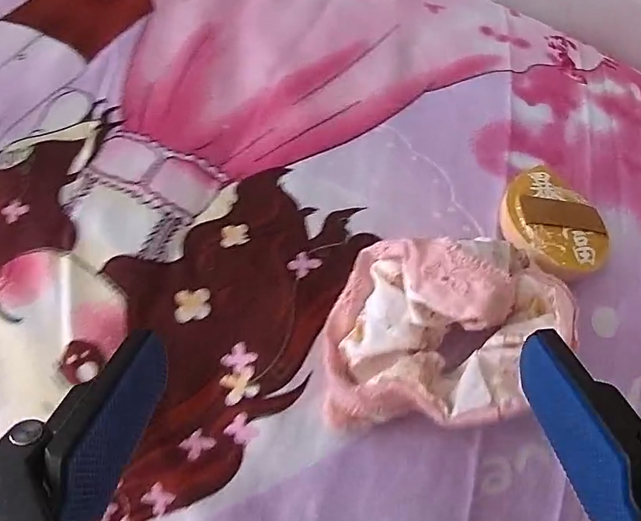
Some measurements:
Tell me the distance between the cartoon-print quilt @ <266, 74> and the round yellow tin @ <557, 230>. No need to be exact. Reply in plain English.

Straight line: 150 mm.

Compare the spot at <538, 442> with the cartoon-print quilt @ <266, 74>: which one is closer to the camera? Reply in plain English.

Should be the spot at <538, 442>.

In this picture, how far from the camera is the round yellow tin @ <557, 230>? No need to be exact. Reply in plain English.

I'd say 165 mm.

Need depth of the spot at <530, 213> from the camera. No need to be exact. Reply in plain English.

Estimated at 167 mm.

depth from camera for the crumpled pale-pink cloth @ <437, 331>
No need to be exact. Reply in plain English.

Estimated at 137 mm.

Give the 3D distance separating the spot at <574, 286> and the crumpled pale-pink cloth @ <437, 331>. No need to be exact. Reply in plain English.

It's about 83 mm.

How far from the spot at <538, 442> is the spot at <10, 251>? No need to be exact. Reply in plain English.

Roughly 216 mm in a straight line.

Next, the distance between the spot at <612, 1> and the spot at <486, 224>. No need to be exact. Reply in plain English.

Somewhere around 206 mm.

